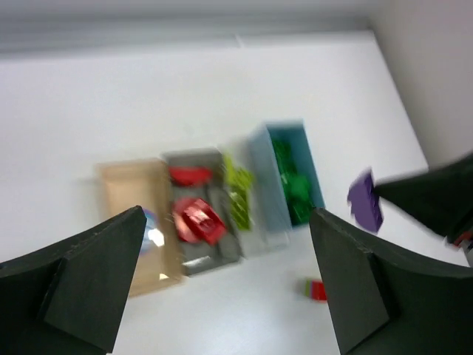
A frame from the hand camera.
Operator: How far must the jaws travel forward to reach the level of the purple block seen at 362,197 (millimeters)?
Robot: 95
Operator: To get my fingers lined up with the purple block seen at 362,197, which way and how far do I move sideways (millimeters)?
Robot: right 136
